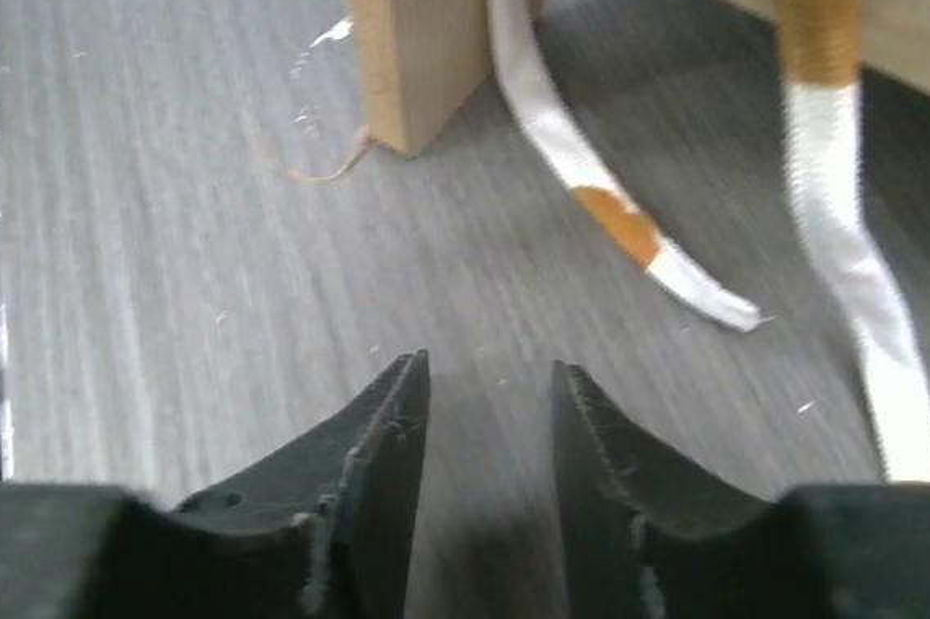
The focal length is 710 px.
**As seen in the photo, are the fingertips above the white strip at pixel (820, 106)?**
No.

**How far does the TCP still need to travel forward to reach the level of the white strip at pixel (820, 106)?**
The along-axis distance from the fingertips to the white strip at pixel (820, 106) works out to 0.9 cm.

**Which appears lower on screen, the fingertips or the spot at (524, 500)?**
The spot at (524, 500) is lower in the image.

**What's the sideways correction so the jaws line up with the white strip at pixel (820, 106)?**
To be in line with the white strip at pixel (820, 106), the fingertips should slide 5.2 cm right.

